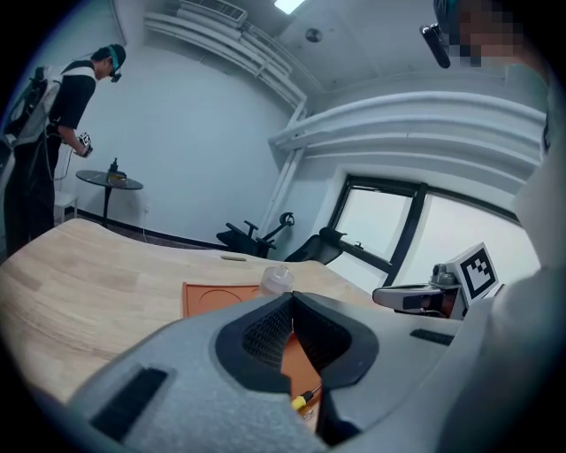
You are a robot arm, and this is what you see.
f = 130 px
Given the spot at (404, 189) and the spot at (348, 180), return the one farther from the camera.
spot at (348, 180)
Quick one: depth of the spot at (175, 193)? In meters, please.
1.45
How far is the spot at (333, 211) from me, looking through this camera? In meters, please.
1.67
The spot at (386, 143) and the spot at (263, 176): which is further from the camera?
spot at (263, 176)
